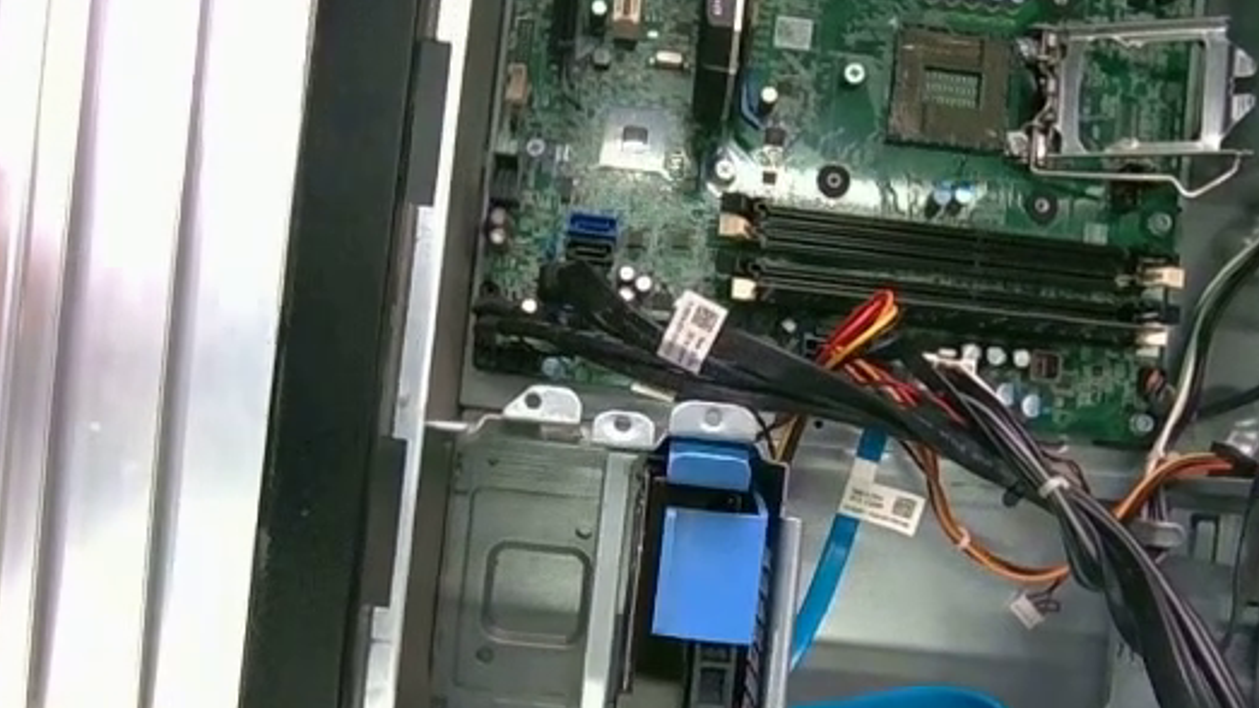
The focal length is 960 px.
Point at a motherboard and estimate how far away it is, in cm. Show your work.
Location: (785, 95)
Endpoints: (503, 69), (1158, 144)
Span in the image = sqrt((1158 - 503)^2 + (144 - 69)^2) = 659 px
Physical span ≈ 22.7 cm
Distance from the camera = focal length * physical span / span in the image = 960 * 22.7 / 659 = 33.1 cm
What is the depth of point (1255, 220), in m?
0.348
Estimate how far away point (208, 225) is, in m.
0.348
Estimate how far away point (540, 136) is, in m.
0.332
